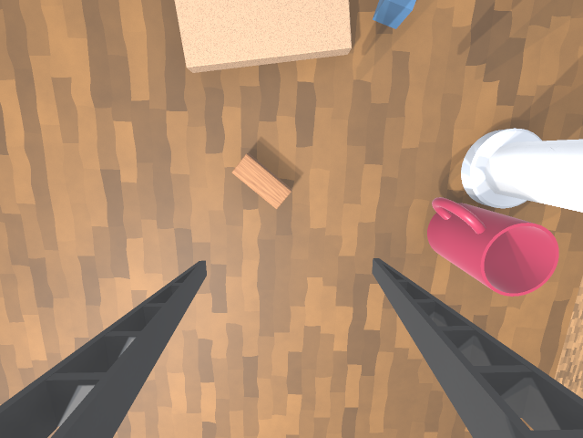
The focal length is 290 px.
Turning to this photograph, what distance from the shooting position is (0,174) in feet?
1.112

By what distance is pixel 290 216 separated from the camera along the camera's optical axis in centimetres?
35.4

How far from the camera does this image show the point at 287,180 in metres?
0.344

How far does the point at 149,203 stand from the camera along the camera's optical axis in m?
0.349

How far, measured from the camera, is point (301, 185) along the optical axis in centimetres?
34.6

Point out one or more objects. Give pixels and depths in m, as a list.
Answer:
- block (261,181): 0.319 m
- mug (507,255): 0.313 m

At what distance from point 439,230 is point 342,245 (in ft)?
0.373

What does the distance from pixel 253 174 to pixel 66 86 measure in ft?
0.752

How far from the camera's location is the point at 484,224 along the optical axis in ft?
0.908

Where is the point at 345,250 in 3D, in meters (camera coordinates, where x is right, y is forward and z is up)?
(0.069, 0.365, -0.040)

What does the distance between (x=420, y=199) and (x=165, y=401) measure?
1.471 ft

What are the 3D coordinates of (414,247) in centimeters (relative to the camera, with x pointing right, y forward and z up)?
(15.7, 36.5, -3.6)

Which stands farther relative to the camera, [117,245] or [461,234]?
[117,245]

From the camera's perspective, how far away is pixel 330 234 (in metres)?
0.360

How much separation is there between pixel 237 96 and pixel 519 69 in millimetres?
316

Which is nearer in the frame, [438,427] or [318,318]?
[318,318]

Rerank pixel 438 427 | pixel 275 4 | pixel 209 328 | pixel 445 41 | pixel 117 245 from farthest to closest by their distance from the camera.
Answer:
pixel 438 427 → pixel 209 328 → pixel 117 245 → pixel 445 41 → pixel 275 4

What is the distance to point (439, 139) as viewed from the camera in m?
0.336
